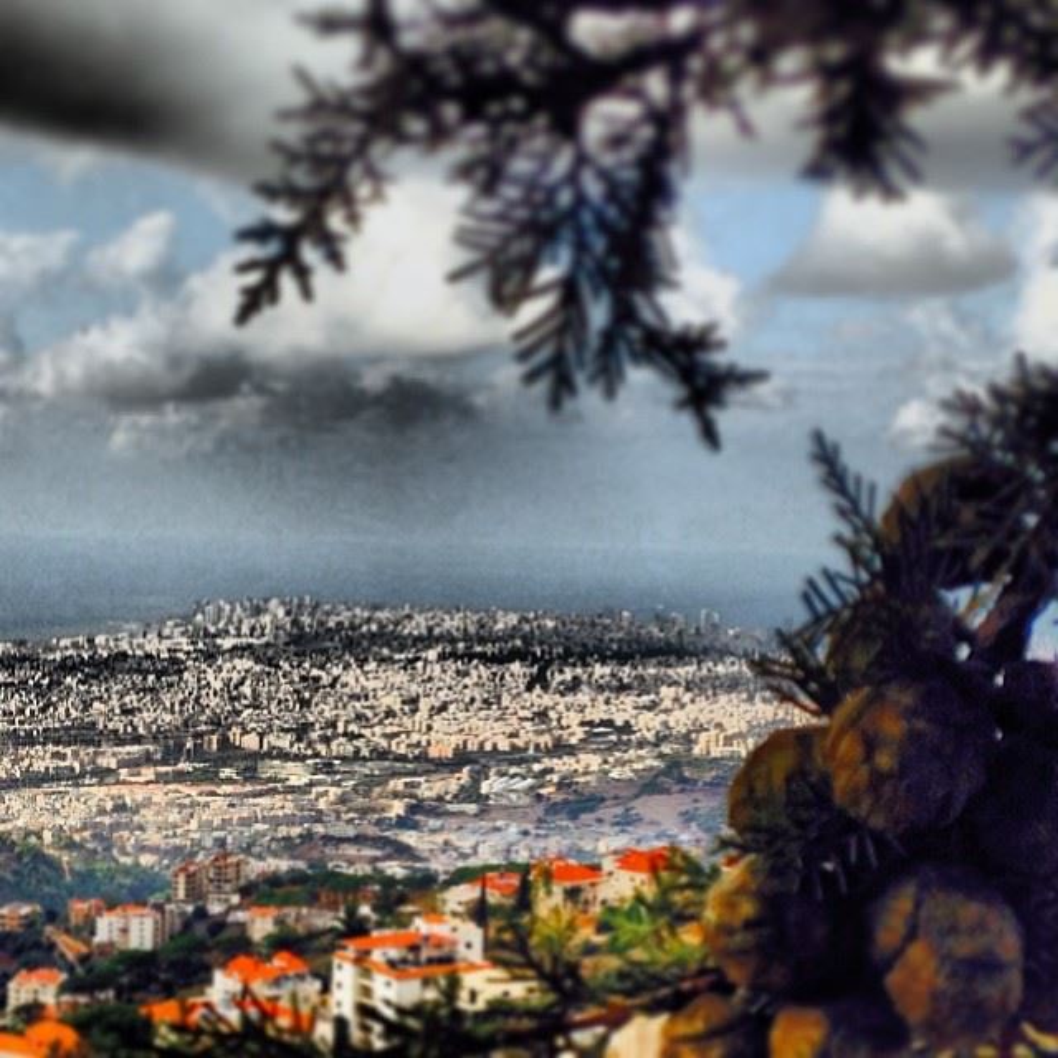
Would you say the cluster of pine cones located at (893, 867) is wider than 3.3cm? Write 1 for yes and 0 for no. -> 1
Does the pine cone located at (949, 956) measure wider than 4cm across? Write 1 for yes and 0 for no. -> 0
